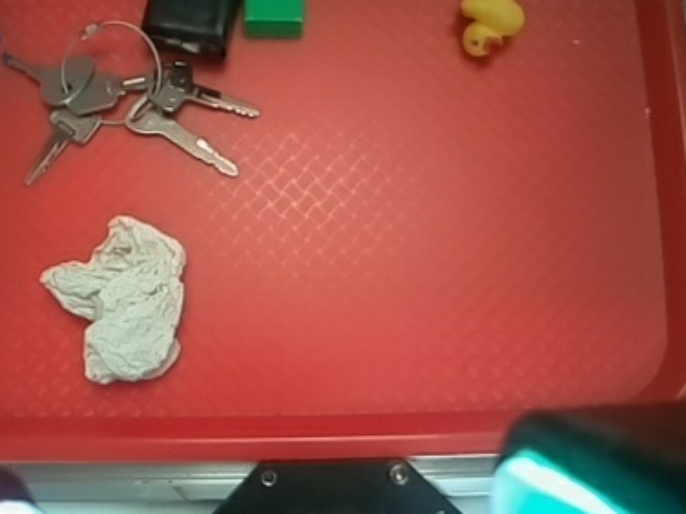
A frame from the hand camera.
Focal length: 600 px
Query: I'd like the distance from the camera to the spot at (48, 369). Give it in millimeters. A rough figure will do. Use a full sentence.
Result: The camera's distance to the spot at (48, 369) comes out to 276 mm.
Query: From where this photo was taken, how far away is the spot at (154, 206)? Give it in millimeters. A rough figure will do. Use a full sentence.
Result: The scene depth at the spot at (154, 206) is 292 mm.
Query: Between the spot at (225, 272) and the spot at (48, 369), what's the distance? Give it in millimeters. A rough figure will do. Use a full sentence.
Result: Measured in 3D, the distance from the spot at (225, 272) to the spot at (48, 369) is 98 mm.
